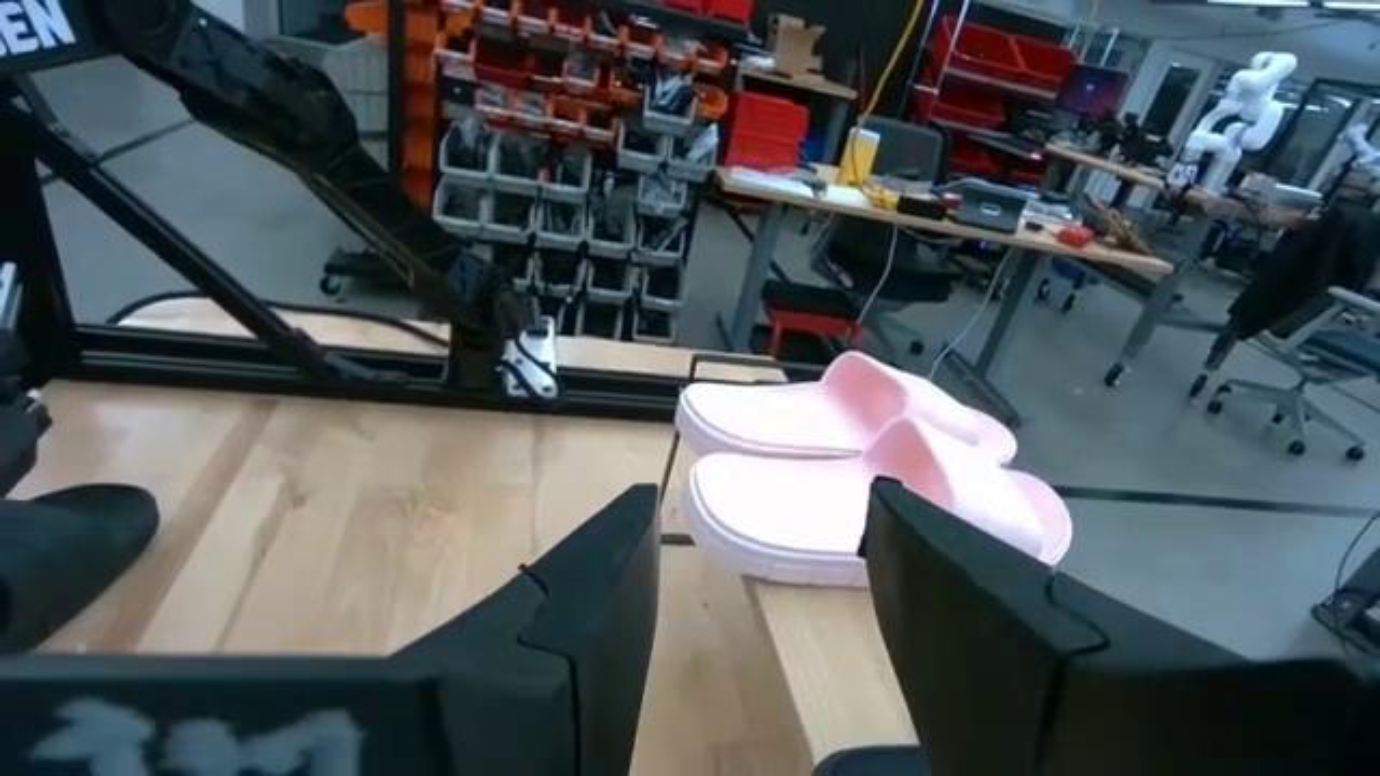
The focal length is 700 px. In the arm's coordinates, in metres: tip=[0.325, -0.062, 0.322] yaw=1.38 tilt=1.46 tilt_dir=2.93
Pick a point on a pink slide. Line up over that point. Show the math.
Pink slide: pixel (822, 419)
Where the gripper would land: below the picture
Offset right in the picture ≈ 0.106 m
Offset up in the picture ≈ 0.325 m
Picture right, in the arm's axes = (cos(yaw), sin(yaw)) = (cos(1.38), sin(1.38)) = (0.190, 0.982)
Picture up, in the arm's axes = (-sin(yaw), cos(yaw)) = (-0.982, 0.190)
Move = offset right × picture right + offset up × picture up = 0.106 × (0.190, 0.982) + 0.325 × (-0.982, 0.190) = (-0.299, 0.166) m
Target = tip + move = (0.325, -0.062) + (-0.299, 0.166) = (0.026, 0.104) m
Length of the move = √((-0.299)² + 0.166²) = 0.342 m
Already lined up (within 0.02 m)? 0.342 ≥ 0.02, so no
